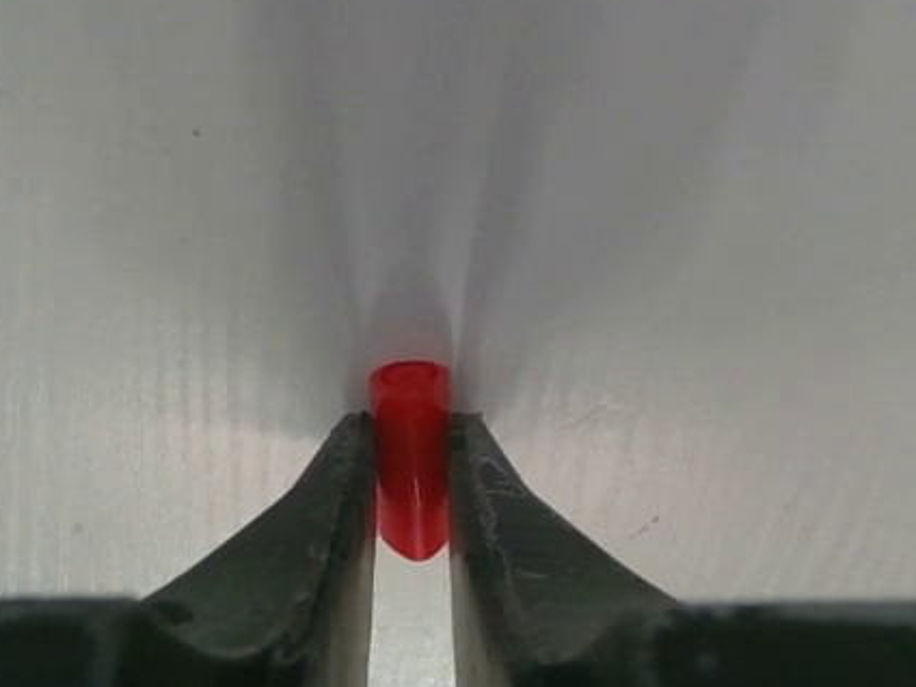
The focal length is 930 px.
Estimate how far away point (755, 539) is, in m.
0.163
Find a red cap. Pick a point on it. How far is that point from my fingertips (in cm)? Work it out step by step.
Where the fingertips would meet: pixel (412, 430), depth ≈ 14.9 cm
Red cap: pixel (407, 381), depth ≈ 14.2 cm
Forward = object depth - fingertip depth = 14.2 - 14.9 = -0.7 cm
Right of the fingertips ≈ -0.1 cm
Down from the fingertips ≈ -0.8 cm
Total distance = √(forward² + right² + down²) = √((-0.7)² + (-0.1)² + (-0.8)²) = 1.1 cm
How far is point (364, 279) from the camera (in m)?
0.140
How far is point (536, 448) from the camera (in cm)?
15.3
